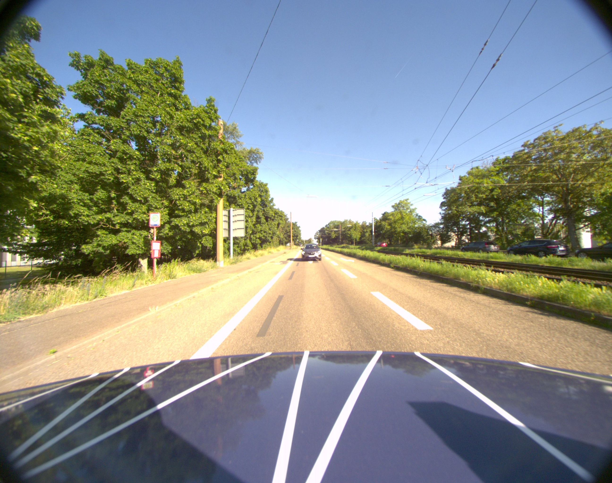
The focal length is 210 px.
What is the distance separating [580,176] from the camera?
874 inches

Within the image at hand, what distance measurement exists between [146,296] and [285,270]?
7711mm

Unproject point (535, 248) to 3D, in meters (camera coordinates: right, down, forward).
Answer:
(20.37, 0.45, 19.20)

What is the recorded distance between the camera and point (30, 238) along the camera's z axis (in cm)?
523

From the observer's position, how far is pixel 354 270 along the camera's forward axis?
40.4 feet

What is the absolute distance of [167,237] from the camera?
12752 mm

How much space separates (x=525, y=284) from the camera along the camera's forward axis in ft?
18.6

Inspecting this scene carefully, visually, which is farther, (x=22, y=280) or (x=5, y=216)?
(x=22, y=280)

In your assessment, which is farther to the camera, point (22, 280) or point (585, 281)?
point (22, 280)

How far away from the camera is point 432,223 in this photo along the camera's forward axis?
52.9 m

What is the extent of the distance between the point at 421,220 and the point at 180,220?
59.3 metres

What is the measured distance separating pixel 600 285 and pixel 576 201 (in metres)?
25.9

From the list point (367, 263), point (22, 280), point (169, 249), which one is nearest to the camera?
point (169, 249)

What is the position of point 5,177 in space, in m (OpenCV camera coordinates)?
(-5.93, -1.30, 4.23)

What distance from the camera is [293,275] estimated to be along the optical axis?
37.8 feet

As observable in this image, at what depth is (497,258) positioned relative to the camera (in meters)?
15.2

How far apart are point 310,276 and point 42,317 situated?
897cm

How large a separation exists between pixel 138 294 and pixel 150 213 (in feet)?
16.8

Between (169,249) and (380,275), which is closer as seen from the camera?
(380,275)

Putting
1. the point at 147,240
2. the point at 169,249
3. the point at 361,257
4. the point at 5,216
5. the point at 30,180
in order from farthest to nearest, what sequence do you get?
the point at 361,257, the point at 169,249, the point at 147,240, the point at 5,216, the point at 30,180

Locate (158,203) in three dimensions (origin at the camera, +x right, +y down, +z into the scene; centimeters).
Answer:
(-773, -210, 1120)

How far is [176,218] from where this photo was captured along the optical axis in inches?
517

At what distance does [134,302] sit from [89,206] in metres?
7.46
